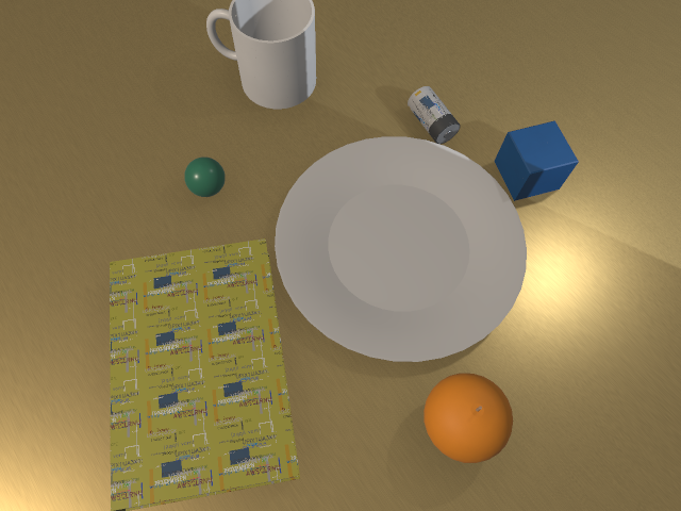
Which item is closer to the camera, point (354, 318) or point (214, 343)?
point (214, 343)

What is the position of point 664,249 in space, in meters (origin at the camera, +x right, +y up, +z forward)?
(0.344, 0.006, 0.595)

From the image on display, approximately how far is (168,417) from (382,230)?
28.0cm

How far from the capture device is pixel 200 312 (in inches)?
20.43

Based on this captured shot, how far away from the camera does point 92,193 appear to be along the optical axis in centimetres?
60.9

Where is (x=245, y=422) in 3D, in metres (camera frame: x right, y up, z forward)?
(-0.082, -0.143, 0.477)

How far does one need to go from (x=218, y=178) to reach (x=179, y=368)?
0.204 meters

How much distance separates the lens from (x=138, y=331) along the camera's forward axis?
20.06 inches

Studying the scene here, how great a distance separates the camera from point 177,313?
1.699 ft

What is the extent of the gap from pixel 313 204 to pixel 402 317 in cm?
15.4

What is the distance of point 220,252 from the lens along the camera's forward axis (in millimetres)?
546

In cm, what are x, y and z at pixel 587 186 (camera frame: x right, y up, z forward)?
(27.7, 7.7, 62.7)

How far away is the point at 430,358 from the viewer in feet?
1.705

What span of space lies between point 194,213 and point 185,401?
0.692 ft

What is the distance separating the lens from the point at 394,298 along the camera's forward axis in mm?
560

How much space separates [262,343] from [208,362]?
0.167 ft

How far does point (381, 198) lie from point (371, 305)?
12.5 centimetres

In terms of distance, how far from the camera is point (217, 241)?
1.928 feet

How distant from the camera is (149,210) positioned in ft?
1.975
